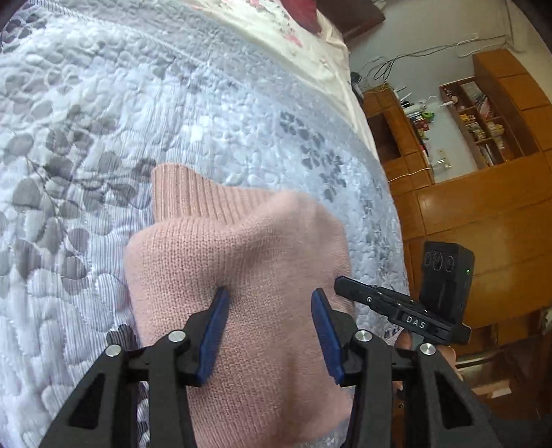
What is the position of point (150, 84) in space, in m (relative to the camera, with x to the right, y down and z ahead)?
(-0.136, -0.156, 0.184)

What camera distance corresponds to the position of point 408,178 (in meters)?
1.604

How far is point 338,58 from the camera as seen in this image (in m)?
1.041

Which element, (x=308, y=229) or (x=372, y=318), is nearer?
(x=308, y=229)

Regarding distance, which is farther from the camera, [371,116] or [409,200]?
[371,116]

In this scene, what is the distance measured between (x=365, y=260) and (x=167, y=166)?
0.385 m

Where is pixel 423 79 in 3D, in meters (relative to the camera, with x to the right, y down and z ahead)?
(1.591, -1.591, 1.660)

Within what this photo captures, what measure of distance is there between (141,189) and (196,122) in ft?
0.363

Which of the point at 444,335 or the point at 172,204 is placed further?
the point at 444,335

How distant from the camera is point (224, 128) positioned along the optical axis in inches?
9.92

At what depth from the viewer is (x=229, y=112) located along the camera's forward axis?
0.894ft

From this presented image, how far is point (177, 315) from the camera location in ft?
0.311

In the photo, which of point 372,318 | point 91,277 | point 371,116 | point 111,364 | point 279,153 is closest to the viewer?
point 111,364

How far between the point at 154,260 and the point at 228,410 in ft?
0.288

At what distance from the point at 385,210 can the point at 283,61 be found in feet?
1.764

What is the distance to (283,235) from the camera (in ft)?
0.513

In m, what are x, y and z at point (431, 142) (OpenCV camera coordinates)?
(1.759, -0.951, 1.990)

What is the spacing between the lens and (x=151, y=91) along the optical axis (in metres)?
0.184

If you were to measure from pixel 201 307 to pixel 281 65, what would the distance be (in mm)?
545

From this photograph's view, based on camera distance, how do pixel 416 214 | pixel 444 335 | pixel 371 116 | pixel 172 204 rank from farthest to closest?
1. pixel 371 116
2. pixel 416 214
3. pixel 444 335
4. pixel 172 204

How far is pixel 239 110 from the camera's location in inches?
11.39

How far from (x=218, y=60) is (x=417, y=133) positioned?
213.7cm

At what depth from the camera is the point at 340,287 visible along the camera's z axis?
0.226m
